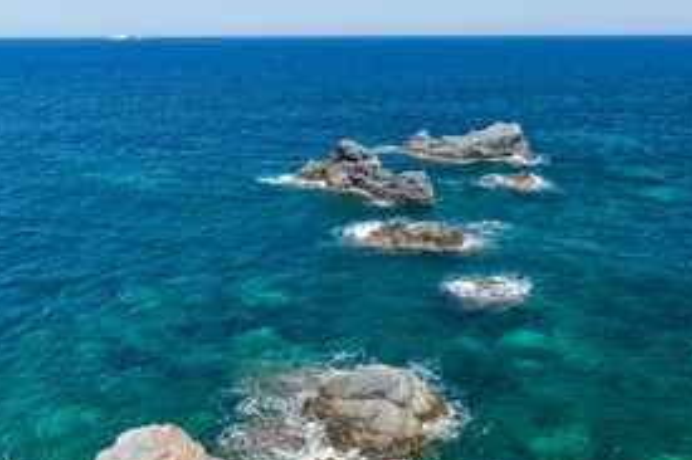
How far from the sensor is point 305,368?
41.8 metres

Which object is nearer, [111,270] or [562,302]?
[562,302]

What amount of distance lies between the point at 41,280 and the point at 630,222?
51.4 meters

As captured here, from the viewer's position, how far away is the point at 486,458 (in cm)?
3319

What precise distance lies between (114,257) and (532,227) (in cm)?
3706

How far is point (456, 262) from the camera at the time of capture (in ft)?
189

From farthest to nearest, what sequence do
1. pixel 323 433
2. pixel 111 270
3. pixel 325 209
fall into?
pixel 325 209, pixel 111 270, pixel 323 433

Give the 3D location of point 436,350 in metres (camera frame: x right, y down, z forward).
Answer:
(5.72, 7.55, 43.30)

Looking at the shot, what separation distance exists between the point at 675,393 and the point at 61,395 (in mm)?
34035

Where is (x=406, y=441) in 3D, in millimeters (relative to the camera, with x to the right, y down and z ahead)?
(3066, 10506, 34422)

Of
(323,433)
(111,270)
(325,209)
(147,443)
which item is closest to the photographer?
(147,443)

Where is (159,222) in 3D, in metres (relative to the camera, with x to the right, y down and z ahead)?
(-17.54, -0.49, 70.53)

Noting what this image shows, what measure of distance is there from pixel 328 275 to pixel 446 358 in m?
16.0

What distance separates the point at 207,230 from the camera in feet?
222

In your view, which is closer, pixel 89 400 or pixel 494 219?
pixel 89 400

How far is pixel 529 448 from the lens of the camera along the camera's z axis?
33687 millimetres

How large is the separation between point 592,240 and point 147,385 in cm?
4006

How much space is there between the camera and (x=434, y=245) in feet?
198

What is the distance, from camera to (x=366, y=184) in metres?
77.7

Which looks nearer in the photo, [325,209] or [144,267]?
[144,267]

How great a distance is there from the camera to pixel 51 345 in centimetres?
4621

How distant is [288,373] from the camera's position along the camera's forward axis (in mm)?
41312

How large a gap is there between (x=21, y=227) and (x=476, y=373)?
4824 cm
